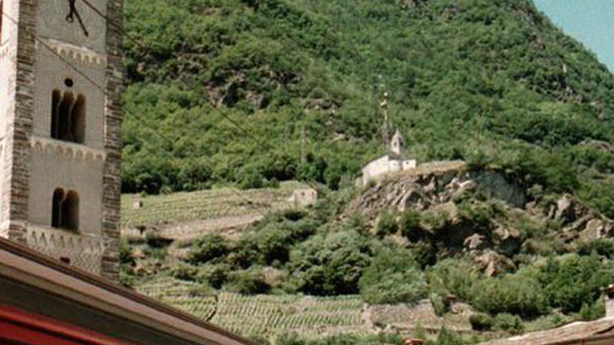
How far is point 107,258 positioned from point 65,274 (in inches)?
1295

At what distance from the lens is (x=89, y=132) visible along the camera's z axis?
1457 inches

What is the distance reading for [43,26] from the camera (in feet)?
120

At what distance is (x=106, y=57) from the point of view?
38.1m

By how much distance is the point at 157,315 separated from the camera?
4.26 meters

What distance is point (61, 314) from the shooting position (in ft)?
11.6

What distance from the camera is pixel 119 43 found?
1510 inches

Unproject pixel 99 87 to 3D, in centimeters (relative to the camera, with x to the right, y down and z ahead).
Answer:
(-740, -302, 3768)

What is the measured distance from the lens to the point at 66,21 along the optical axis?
3722 cm

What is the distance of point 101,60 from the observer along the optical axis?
37.9 m

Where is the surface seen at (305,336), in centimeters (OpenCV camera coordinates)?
(-10, 1171, 7453)

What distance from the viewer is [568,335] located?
31.4m

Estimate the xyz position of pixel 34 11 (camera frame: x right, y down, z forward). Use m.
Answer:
(-9.34, -5.50, 36.36)

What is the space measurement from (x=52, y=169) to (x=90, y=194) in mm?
1581
